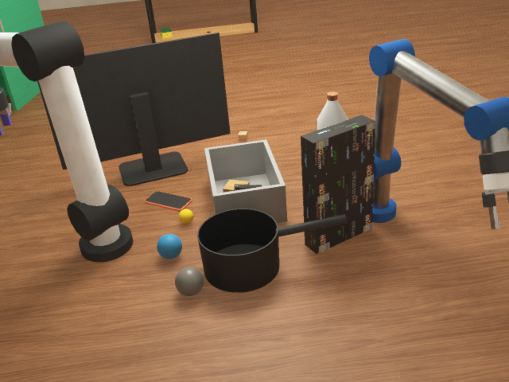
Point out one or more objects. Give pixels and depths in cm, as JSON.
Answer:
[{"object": "box", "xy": [338, 180], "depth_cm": 139.1}, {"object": "phone", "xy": [168, 200], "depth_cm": 173.5}]

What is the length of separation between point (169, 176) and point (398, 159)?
0.771 meters

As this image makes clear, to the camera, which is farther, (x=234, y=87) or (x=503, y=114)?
(x=234, y=87)

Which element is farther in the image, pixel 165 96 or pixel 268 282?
pixel 165 96

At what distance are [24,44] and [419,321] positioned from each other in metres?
1.063

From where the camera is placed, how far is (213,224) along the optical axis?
145.5cm

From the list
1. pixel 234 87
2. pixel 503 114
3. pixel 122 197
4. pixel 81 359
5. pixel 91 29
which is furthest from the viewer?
pixel 91 29

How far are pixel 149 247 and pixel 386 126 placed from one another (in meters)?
0.711

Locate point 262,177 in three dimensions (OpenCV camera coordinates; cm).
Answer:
(2.5, -4.5, 182.8)

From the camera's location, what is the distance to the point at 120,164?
6.463 ft

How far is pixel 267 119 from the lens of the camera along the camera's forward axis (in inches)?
87.55

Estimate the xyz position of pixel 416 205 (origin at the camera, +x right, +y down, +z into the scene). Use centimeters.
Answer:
(46.8, 4.3, 162.0)

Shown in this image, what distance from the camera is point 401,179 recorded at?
1752 mm

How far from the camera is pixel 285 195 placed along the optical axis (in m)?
1.556

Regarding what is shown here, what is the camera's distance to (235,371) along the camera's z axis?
1.152 m

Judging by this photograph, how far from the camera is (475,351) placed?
3.765ft

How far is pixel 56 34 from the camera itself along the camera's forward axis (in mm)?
1265

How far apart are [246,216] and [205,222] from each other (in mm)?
115
